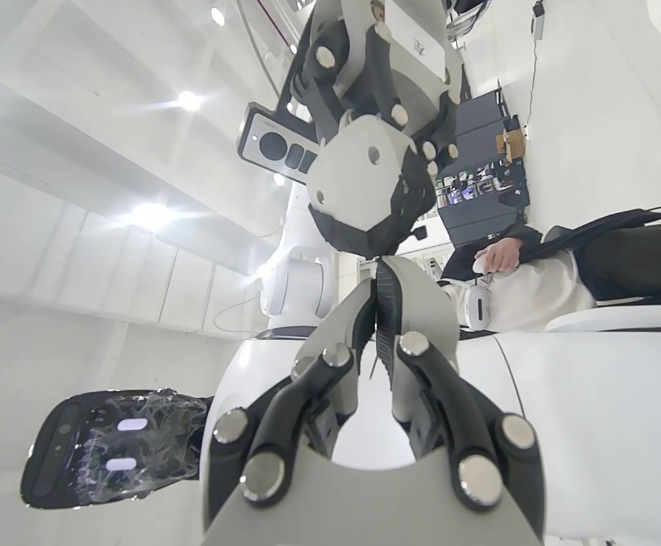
Along the camera's viewing axis, the surface at (171, 58) is 15 feet out.
The surface at (120, 382) sits deeper in the scene than the surface at (603, 93), by 9 feet.
Going straight from the surface at (129, 60) to the surface at (603, 93) covers 18 feet.
